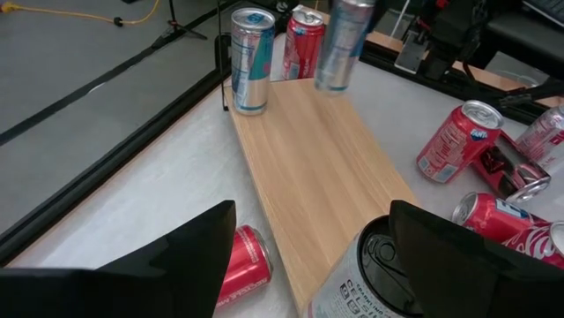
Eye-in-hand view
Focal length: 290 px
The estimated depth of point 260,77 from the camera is 37.6 cm.
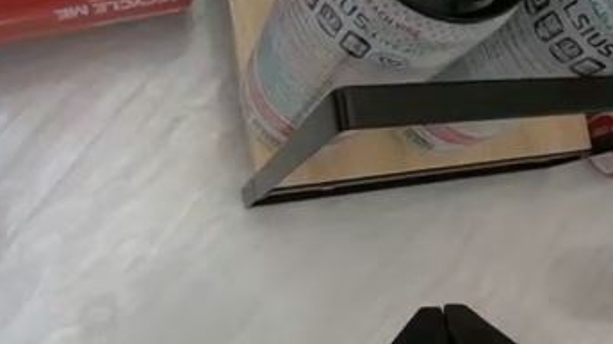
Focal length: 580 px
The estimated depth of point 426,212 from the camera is 33.9 cm.
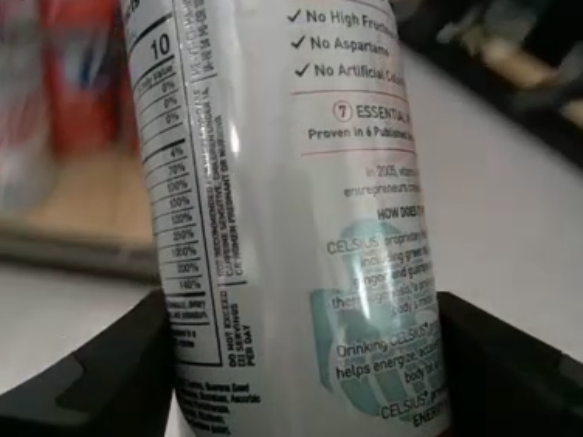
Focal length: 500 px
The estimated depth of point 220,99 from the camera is 7.7 cm.
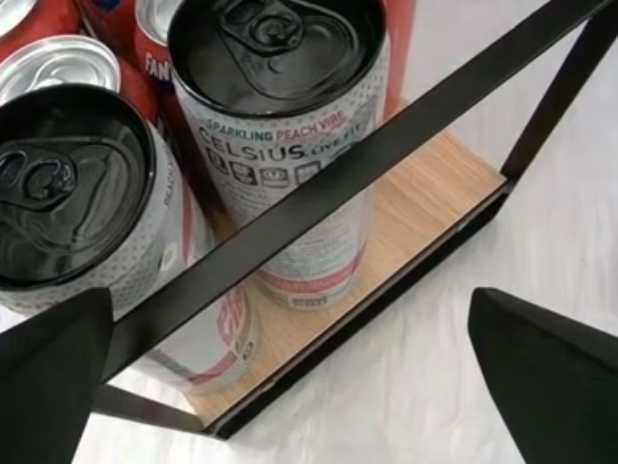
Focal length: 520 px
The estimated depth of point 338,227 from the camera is 18.0 cm.
